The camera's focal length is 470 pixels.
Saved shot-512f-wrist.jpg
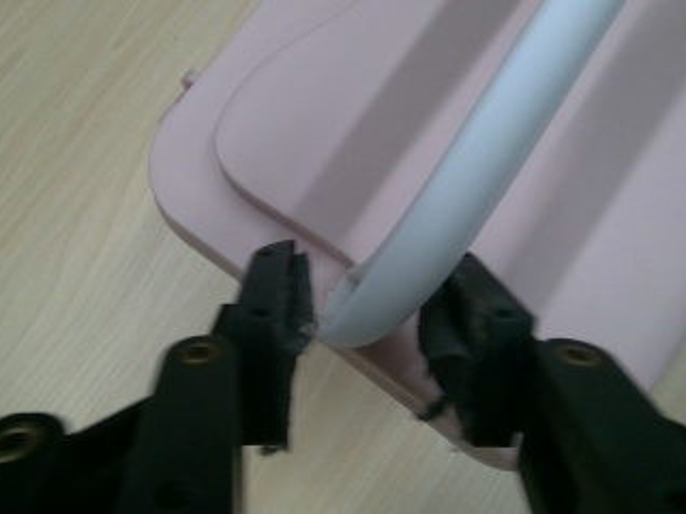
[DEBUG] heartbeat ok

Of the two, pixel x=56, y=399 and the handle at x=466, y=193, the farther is pixel x=56, y=399.
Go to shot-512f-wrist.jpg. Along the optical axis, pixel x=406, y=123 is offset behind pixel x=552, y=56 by 50 mm.
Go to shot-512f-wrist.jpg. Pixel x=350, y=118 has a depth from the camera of 119 mm.
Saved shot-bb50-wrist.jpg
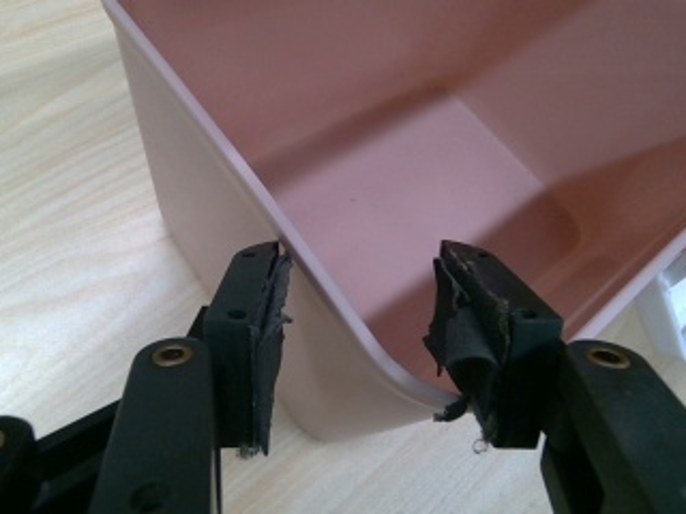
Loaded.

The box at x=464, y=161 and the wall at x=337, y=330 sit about 223 mm from each other.
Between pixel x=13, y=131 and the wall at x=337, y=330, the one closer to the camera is the wall at x=337, y=330.
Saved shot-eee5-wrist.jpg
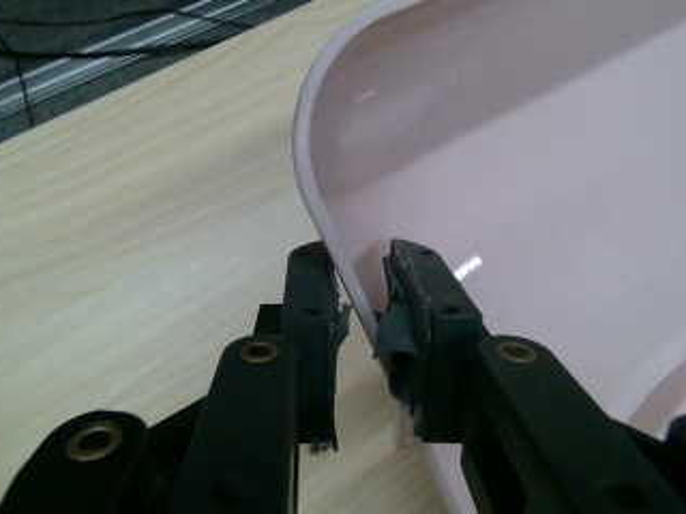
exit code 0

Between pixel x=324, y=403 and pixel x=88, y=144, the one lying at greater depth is pixel x=88, y=144.
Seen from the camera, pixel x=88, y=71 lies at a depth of 1012 mm.
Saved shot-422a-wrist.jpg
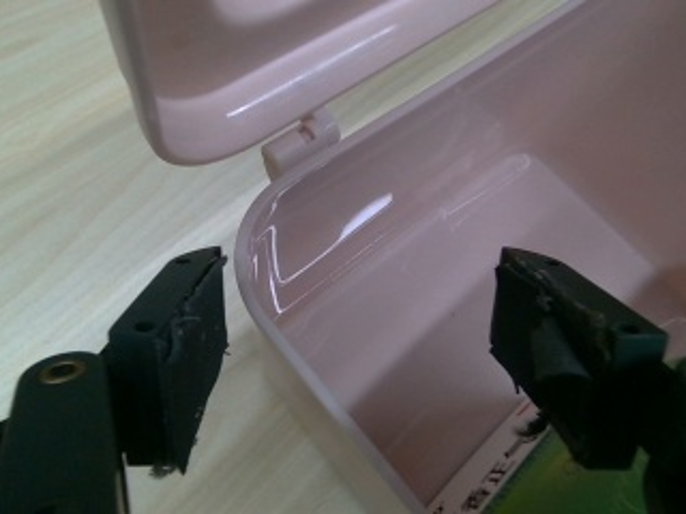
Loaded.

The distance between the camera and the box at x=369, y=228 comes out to 250 mm.
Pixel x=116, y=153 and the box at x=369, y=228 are 146 mm apart.
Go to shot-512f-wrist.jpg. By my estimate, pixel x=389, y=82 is 120 mm from the camera.
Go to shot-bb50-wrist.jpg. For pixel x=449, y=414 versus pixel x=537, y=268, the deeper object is pixel x=537, y=268.
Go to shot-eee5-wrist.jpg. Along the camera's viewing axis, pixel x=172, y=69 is 303 mm out.
